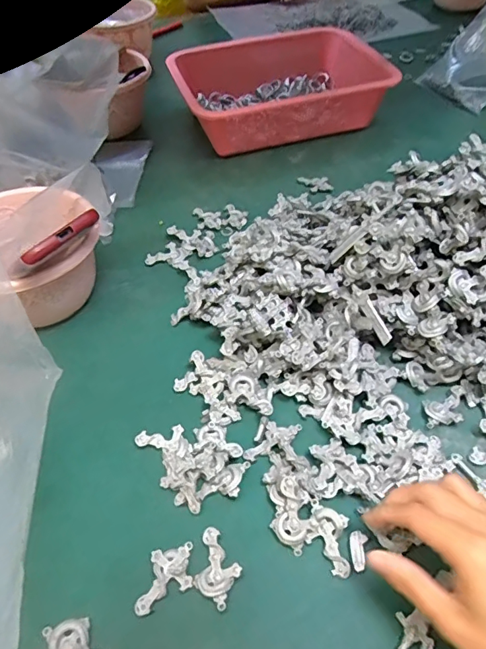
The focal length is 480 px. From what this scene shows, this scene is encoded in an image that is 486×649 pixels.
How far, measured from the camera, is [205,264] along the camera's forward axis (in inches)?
21.48

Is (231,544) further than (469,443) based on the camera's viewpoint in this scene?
No

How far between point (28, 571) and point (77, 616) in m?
0.04

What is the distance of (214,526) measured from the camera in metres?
0.35

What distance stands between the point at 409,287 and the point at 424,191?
83mm

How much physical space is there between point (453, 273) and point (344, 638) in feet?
0.95

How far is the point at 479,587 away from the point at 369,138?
65.3 centimetres

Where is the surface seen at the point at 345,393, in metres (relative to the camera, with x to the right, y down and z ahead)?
(0.086, 0.058, 0.407)

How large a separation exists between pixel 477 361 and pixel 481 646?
0.713 ft

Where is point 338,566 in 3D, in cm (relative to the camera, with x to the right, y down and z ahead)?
(6.5, 16.5, 33.1)

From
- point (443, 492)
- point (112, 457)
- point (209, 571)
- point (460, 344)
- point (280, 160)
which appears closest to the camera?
point (443, 492)

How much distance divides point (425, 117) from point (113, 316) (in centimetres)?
60.9

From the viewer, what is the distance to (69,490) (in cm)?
35.9

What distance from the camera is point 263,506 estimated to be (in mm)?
360

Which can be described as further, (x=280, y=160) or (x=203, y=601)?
(x=280, y=160)

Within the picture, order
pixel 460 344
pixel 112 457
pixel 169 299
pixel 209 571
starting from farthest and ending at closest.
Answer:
pixel 169 299, pixel 460 344, pixel 112 457, pixel 209 571

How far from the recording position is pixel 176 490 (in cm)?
36.9

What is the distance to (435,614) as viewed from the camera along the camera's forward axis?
0.864 feet

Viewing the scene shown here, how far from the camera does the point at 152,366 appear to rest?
0.45 m

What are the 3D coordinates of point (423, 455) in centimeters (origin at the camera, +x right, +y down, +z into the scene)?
(14.1, 10.3, 37.9)

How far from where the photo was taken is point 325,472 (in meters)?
0.36

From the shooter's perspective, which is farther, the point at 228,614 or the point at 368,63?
the point at 368,63

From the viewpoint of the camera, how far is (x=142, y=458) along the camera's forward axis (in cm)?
38.8
